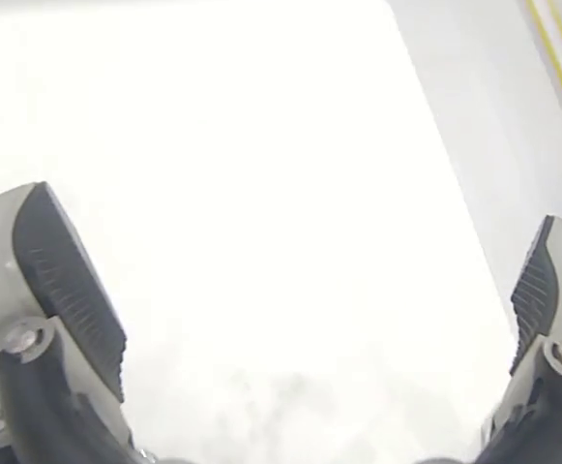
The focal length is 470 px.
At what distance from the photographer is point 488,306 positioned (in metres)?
0.656

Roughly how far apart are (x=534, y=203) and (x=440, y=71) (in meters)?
0.882

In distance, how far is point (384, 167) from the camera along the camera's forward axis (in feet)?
1.878

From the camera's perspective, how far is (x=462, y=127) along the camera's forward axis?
79.24 inches

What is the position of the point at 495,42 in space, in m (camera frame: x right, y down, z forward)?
(1.154, -1.019, 2.334)

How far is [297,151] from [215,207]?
12.0 cm

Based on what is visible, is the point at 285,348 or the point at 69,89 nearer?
the point at 69,89

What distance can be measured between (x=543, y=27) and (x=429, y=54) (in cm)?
139.5

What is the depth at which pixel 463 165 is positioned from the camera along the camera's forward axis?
6.428ft

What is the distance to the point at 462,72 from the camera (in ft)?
6.864

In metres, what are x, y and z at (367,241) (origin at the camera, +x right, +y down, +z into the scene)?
(0.100, 0.011, 0.534)

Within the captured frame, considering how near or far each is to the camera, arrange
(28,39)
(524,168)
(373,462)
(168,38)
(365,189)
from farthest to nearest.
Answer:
(524,168) → (365,189) → (373,462) → (168,38) → (28,39)

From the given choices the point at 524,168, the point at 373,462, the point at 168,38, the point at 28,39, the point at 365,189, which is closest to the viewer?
the point at 28,39

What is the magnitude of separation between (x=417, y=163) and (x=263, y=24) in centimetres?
27.1

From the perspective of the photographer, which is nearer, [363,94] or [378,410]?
[378,410]

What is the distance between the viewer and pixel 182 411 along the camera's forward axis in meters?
0.386

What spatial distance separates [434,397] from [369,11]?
0.511m

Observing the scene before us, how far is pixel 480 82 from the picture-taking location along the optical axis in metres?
2.165

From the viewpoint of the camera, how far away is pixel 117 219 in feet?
1.255

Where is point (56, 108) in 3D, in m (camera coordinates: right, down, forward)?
(-0.175, -0.097, 0.367)

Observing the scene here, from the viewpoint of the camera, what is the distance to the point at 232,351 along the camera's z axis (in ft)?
1.374

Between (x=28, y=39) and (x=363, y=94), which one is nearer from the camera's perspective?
(x=28, y=39)

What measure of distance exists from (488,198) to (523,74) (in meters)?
0.966
